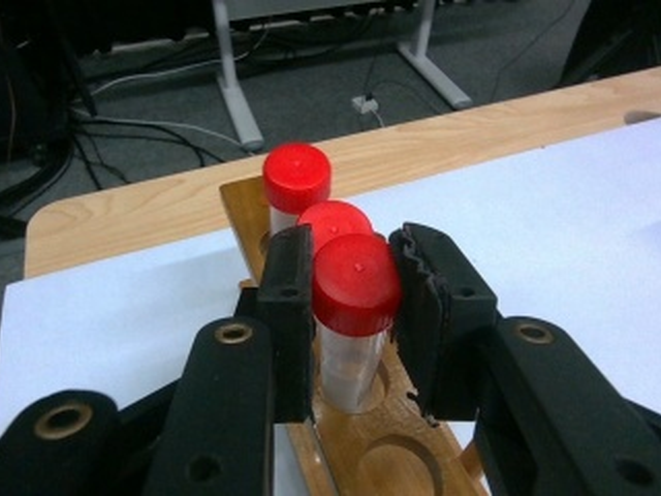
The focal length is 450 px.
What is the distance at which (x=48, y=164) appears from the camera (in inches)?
50.55

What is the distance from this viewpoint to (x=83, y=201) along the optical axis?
34.5 centimetres

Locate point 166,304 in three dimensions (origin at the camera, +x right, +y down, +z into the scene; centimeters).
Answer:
(-9.5, 3.3, 25.7)

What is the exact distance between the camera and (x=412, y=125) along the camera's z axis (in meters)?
0.426

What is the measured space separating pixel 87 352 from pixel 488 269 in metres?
0.237

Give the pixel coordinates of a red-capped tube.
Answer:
[354,321]

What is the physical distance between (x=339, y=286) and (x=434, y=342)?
2.1cm

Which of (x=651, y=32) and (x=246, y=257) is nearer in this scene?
(x=246, y=257)

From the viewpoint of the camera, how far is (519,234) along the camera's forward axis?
0.304 metres

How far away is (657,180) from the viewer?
0.347m

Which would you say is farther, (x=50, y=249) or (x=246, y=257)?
(x=50, y=249)

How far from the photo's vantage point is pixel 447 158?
0.392 metres

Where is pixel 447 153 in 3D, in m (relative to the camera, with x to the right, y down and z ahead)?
(0.102, -0.082, 0.397)

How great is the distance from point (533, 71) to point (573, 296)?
5.825 feet

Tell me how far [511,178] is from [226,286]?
0.742 ft

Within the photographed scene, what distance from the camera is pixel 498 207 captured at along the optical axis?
32.2 cm

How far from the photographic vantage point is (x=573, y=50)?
1.393m

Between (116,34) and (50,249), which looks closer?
(50,249)
